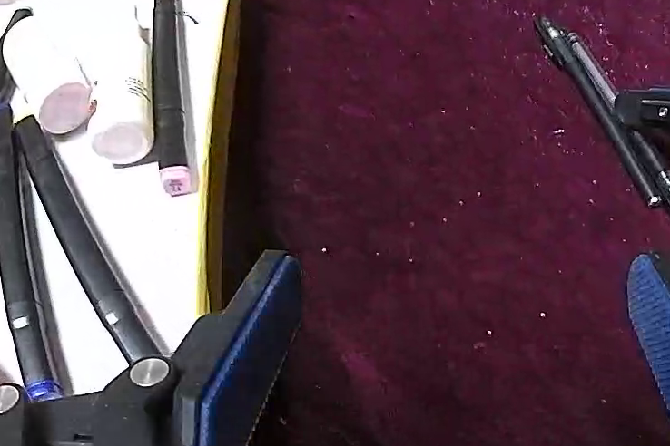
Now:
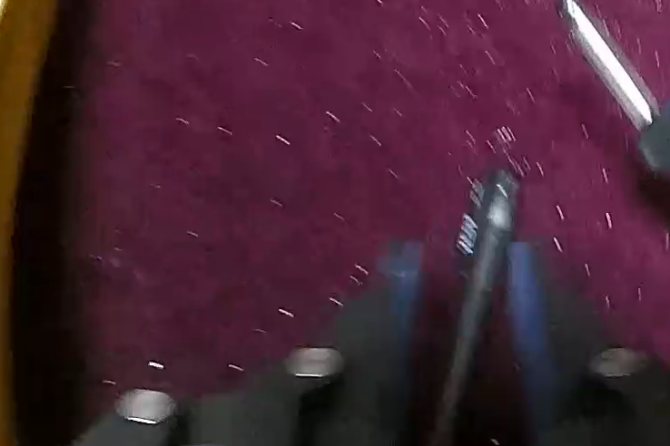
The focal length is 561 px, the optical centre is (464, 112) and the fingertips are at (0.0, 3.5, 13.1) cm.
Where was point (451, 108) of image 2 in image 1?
[523, 112]
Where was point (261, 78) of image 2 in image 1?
[397, 86]
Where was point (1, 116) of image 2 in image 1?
[222, 96]
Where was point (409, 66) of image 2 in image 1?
[495, 85]
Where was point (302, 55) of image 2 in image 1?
[423, 74]
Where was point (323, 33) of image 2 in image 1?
[436, 60]
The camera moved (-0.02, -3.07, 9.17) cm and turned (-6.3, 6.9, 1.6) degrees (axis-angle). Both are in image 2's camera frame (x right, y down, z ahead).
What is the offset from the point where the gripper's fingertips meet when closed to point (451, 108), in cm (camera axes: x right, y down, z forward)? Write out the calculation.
Match in image 1: (523, 112)
Lens distortion: small
Without the rotation = (523, 112) rotated by (6.3, -6.9, -1.6) degrees = (454, 49)
Parallax in y = 49 - 108 = -59 px
Pixels from centre = 49 - 112 = -63 px
Depth = (focal length * move down - pixels from centre * move ahead) / parallax = (561 * (-3.07) - (-63) * 9.17) / (-59) = (-1722.27 - (-577.71)) / (-59) = -1144.56 / (-59) = 19.4 cm
Right of the camera = (x - centre x) * depth / focal length = (451 - 464) * 19.4 / 561 = -0.4 cm
Down from the camera = (y - centre y) * depth / focal length = (108 - 112) * 19.4 / 561 = -0.1 cm
From the fingertips = (right, down, depth) - fingertips = (-0.4, -0.1, 19.4) - (0.0, 3.5, 13.1) = (-0.4, -3.6, 6.3) cm
Is that point where the fingertips would close? no
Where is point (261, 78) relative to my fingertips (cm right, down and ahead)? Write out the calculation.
Match in image 1: (397, 86)
Lens distortion: too large to triangulate
Depth: about 18.3 cm
Right of the camera: about -6.9 cm
Down from the camera: about -1.2 cm
From the fingertips = (right, down, depth) - fingertips = (-6.9, -1.2, 18.3) - (0.0, 3.5, 13.1) = (-6.9, -4.7, 5.2) cm
Is that point where the fingertips would close? no
